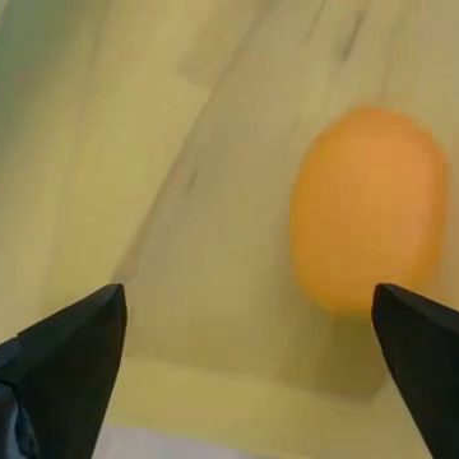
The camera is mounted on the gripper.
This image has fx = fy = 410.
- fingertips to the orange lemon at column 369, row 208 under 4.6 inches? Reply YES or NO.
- YES
